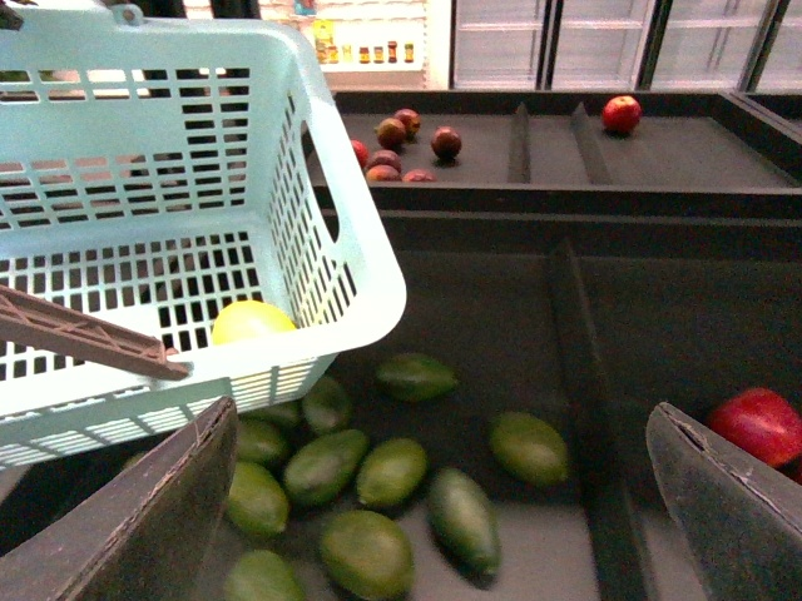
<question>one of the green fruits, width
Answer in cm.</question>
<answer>7.7 cm</answer>
